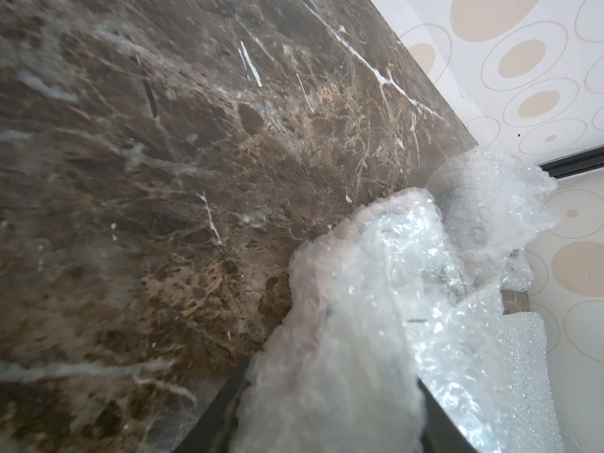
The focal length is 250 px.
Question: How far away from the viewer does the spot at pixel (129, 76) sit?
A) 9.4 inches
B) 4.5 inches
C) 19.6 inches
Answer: B)

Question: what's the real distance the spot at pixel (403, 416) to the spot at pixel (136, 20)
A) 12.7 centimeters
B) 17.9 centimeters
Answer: B)

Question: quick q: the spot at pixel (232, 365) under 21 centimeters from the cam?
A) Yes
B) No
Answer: A)

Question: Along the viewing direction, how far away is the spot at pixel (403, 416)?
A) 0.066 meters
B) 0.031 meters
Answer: A)

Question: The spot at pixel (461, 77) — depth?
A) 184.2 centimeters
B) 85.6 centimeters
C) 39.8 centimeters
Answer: C)

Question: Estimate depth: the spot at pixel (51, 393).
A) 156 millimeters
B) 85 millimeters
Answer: B)

